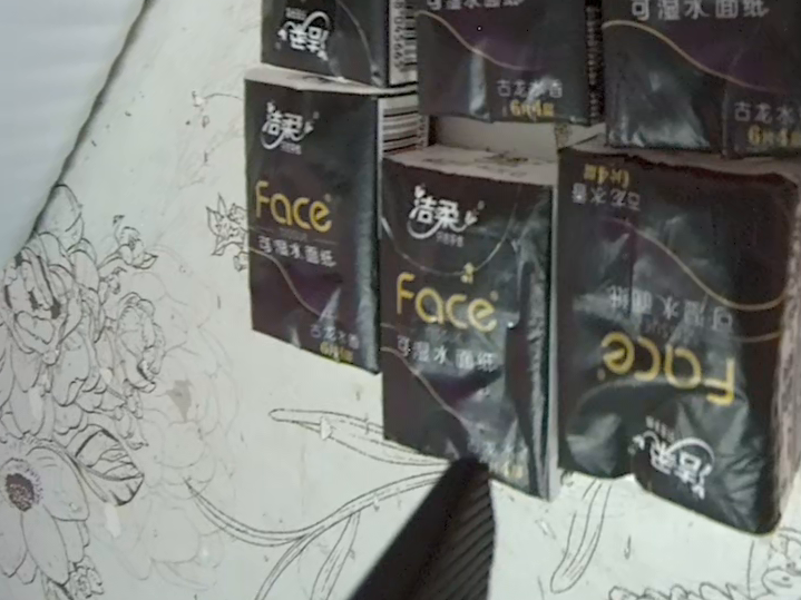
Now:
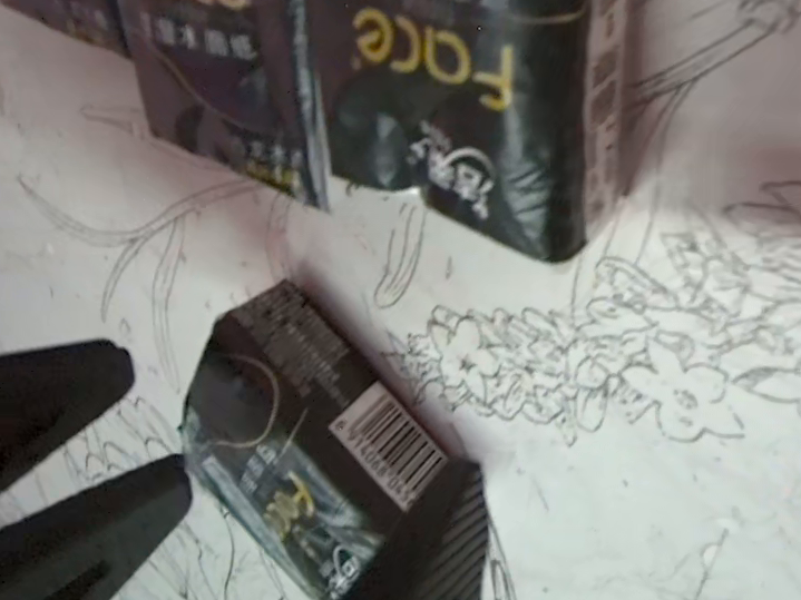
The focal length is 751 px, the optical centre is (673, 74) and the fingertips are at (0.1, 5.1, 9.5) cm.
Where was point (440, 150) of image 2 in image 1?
[663, 441]
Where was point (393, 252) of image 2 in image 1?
[573, 535]
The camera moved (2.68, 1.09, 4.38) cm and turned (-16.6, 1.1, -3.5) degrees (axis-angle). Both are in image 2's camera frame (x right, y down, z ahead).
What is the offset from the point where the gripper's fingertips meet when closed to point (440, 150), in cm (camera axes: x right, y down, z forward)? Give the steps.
Same point in image 1: (663, 441)
Lens distortion: small
With the camera's turn undone = (663, 441) rotated by (16.6, -1.1, 3.5) degrees = (636, 198)
Disparity in x = 636 − 440 = 196 px
Pixels from centre = 636 − 673 = -37 px
Depth = (focal length × move right − pixels from centre × move ahead) / disparity = (751 × 2.68 − (-37) × 4.38) / 196 = (2012.68 − (-162.06)) / 196 = 2174.74 / 196 = 11.1 cm
Right of the camera = (x − centre x) × depth / focal length = (440 − 673) × 11.1 / 751 = -3.4 cm
Down from the camera = (y − centre y) × depth / focal length = (150 − 74) × 11.1 / 751 = 1.1 cm
Offset = (right, down, depth) − fingertips = (-3.4, 1.1, 11.1) − (0.1, 5.1, 9.5) = (-3.5, -4.0, 1.6) cm
If I closed now, would that point be between the fingertips? no
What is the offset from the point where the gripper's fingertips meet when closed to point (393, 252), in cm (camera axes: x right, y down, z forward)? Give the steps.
Same point in image 1: (573, 535)
Lens distortion: small
With the camera's turn undone = (573, 535) rotated by (16.6, -1.1, 3.5) degrees = (552, 269)
Disparity in x = 552 − 393 = 159 px
Pixels from centre = 552 − 673 = -121 px
Depth = (focal length × move right − pixels from centre × move ahead) / disparity = (751 × 2.68 − (-121) × 4.38) / 159 = (2012.68 − (-529.98)) / 159 = 2542.66 / 159 = 16.0 cm
Right of the camera ≈ -6.0 cm
Down from the camera ≈ 3.5 cm
Offset = (right, down, depth) − fingertips = (-6.0, 3.5, 16.0) − (0.1, 5.1, 9.5) = (-6.1, -1.6, 6.5) cm
If I closed now, would that point be between the fingertips? no
